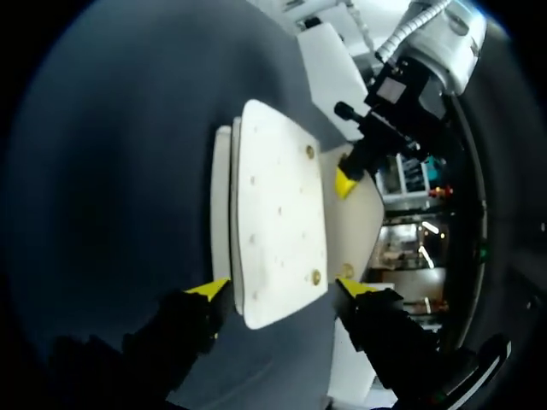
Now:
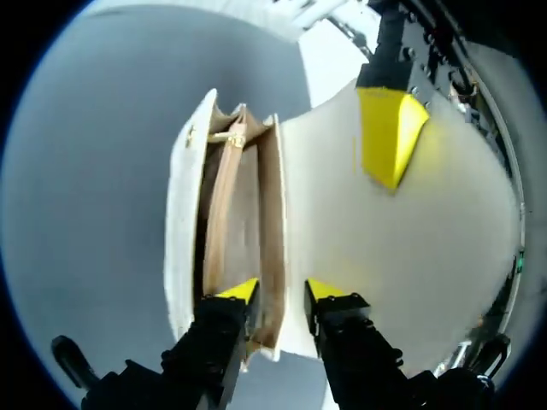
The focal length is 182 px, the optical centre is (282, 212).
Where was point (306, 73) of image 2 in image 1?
[306, 68]
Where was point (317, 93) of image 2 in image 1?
[318, 88]
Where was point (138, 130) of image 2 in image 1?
[168, 83]
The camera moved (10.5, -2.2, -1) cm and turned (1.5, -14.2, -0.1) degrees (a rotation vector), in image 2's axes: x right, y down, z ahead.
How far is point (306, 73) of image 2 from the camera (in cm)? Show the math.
Match in image 1: (306, 68)
Lens distortion: too large to triangulate
Depth ≈ 40.9 cm
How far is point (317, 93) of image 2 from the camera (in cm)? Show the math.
Match in image 1: (318, 88)
Lens distortion: too large to triangulate
Depth ≈ 38.2 cm
